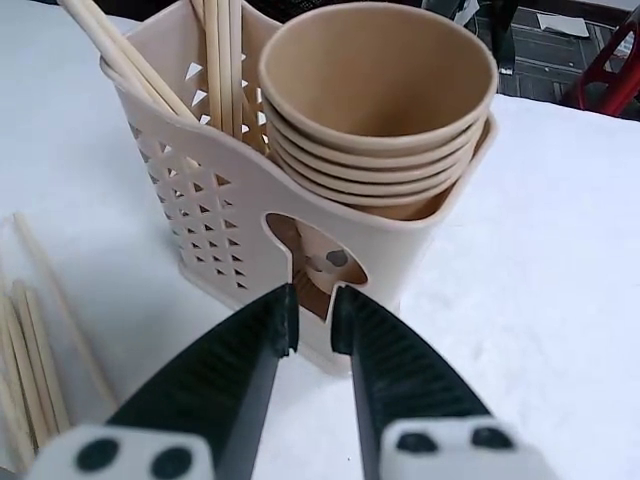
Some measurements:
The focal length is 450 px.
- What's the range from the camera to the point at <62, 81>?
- About 16.3 inches from the camera.
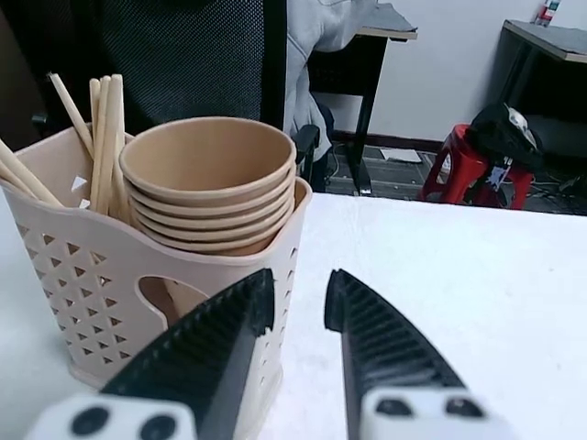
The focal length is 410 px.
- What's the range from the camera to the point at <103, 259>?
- About 8.1 inches from the camera.
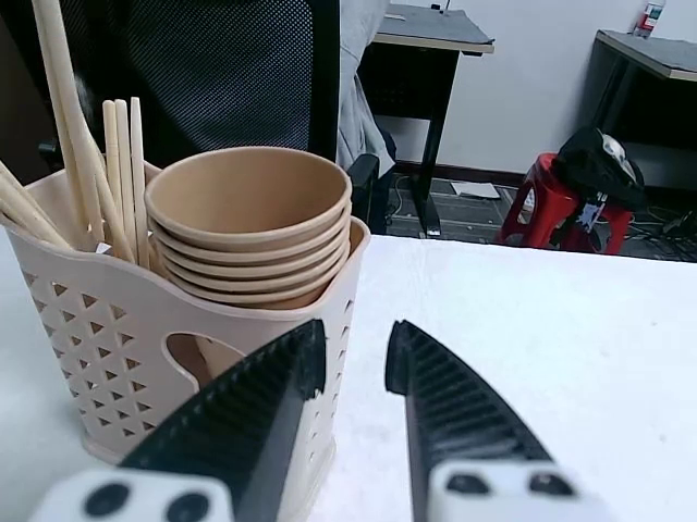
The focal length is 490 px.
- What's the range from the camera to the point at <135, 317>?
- About 8.0 inches from the camera.
